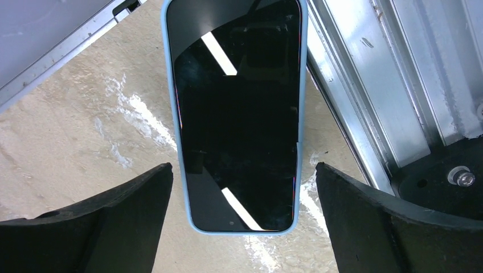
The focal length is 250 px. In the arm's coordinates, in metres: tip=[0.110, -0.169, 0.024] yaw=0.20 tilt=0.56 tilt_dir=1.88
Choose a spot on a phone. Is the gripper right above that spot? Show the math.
Phone: at (235, 40)
Going straight down, the gripper lands at: (243, 178)
Error right in the picture ≈ -0.003 m
Error up in the picture ≈ 0.080 m
Picture right, in the arm's axes = (cos(yaw), sin(yaw)) = (cos(0.20), sin(0.20)) = (0.980, 0.199)
Picture up, in the arm's axes = (-sin(yaw), cos(yaw)) = (-0.199, 0.980)
Move = error right × picture right + error up × picture up = -0.003 × (0.980, 0.199) + 0.080 × (-0.199, 0.980) = (-0.019, 0.078) m
Goal = tip + move = (0.110, -0.169) + (-0.019, 0.078) = (0.091, -0.091) m
Length of the move = √((-0.019)² + 0.078²) = 0.080 m
Lined up (within 0.02 m)? 0.080 ≥ 0.02, so no
